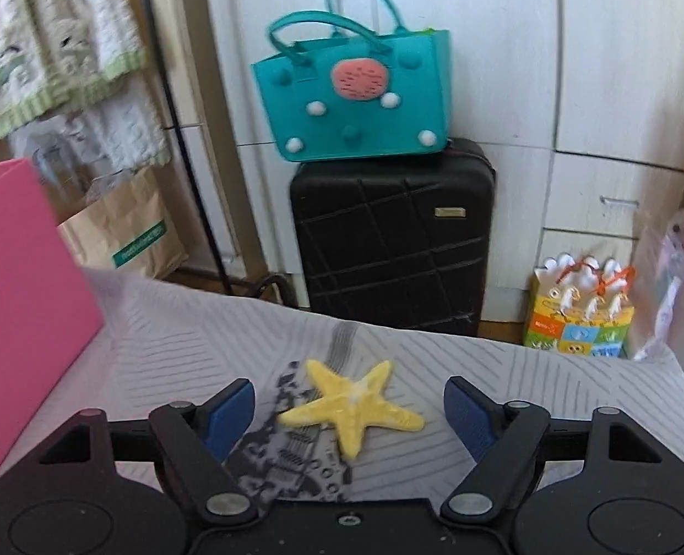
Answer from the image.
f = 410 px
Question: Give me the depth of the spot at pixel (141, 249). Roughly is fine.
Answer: roughly 102cm

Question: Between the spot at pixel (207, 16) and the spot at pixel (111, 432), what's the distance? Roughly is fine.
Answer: roughly 116cm

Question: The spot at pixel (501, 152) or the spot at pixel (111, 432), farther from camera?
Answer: the spot at pixel (501, 152)

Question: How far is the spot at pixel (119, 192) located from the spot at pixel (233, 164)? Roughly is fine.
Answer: roughly 36cm

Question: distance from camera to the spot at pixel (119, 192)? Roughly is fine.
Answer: roughly 95cm

